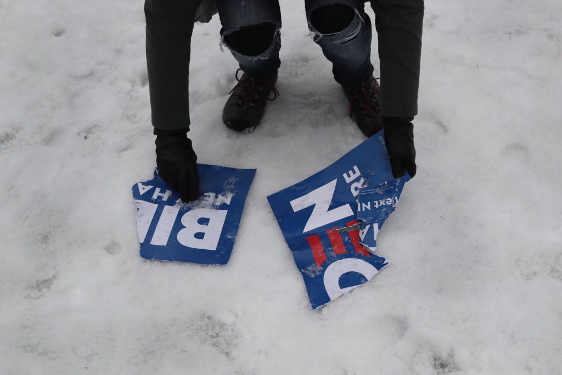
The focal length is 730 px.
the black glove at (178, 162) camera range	180 cm
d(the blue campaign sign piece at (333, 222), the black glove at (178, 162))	41 cm
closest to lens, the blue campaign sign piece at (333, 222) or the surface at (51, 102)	the blue campaign sign piece at (333, 222)
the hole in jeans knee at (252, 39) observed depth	177 cm
